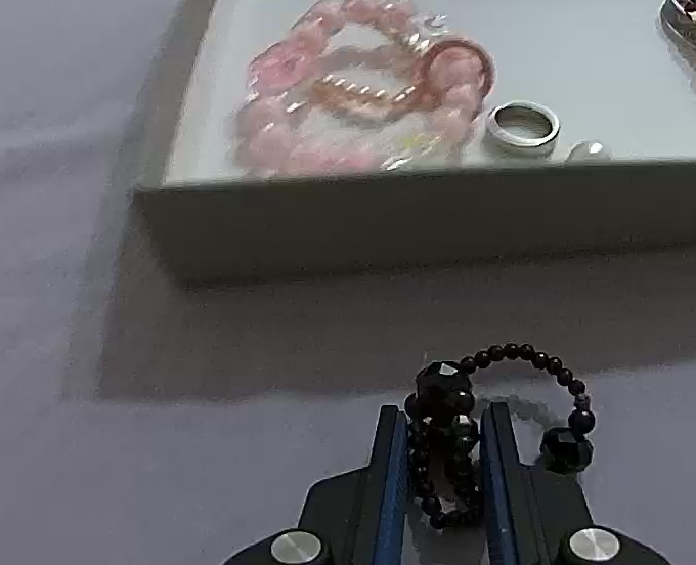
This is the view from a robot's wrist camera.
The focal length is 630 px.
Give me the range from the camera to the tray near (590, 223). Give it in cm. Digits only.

14.3

